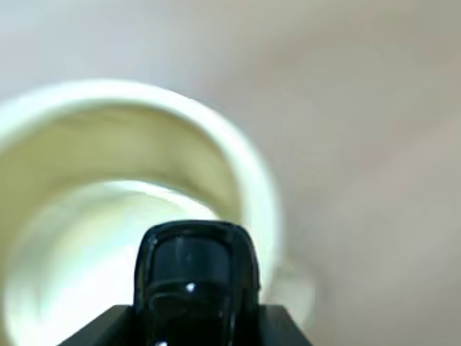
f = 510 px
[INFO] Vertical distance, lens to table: 26.9 cm
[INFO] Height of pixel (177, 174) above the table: 4.6 cm
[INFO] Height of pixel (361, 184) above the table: 0.0 cm
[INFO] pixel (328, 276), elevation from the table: 0.0 cm
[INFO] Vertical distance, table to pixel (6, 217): 5.2 cm
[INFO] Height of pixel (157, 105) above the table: 7.9 cm
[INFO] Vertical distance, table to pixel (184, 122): 7.5 cm
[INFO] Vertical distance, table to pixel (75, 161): 5.5 cm
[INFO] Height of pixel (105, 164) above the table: 4.8 cm
